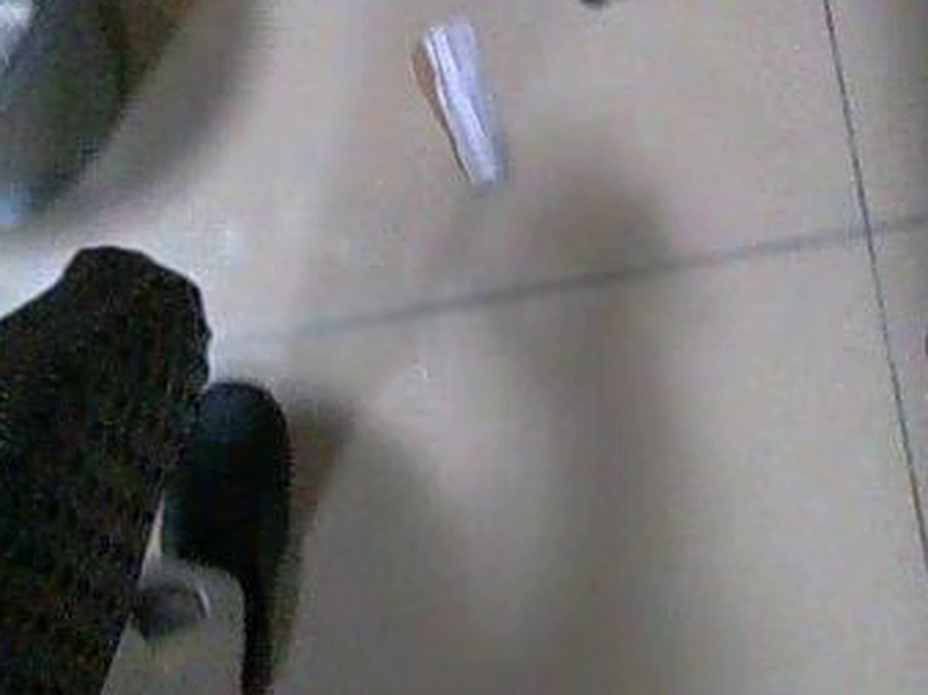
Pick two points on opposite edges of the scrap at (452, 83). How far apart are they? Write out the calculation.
True size ≈ 9.1 cm
Edges: (438, 27), (478, 183)
Size in the image = √((478 − 438)² + (183 − 27)²) = 161 px
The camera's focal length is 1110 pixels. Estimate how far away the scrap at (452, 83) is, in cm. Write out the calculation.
Depth = focal length × true size ÷ size in the image = 1110 × 9.1 ÷ 161 = 62.7 cm
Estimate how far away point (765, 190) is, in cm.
65.5
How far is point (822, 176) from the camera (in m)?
0.66
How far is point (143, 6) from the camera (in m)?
0.62
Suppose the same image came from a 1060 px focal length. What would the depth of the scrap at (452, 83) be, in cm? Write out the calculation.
Depth = focal length × true size ÷ size in the image = 1060 × 9.1 ÷ 161 = 59.9 cm
